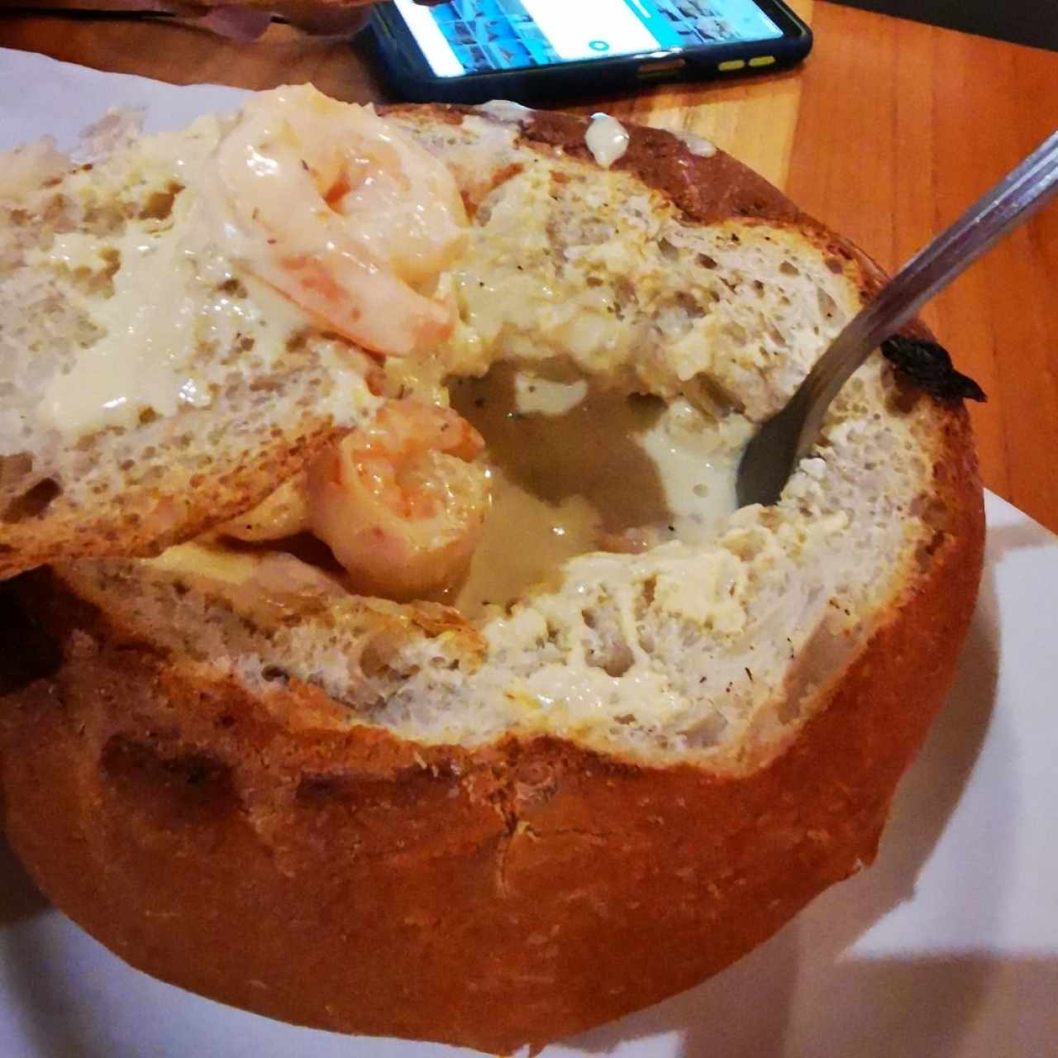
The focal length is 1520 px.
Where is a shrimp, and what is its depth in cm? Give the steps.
Position in the image: (340, 216)
Endpoints: (240, 119), (450, 331)
Size in the image = sqrt((450 - 240)^2 + (331 - 119)^2) = 298 px
Physical size: about 4.5 cm
Distance = focal length * physical size / size in the image = 1520 * 4.5 / 298 = 23.0 cm
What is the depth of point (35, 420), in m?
0.22
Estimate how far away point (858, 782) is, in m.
0.23
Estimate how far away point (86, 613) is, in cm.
22.8
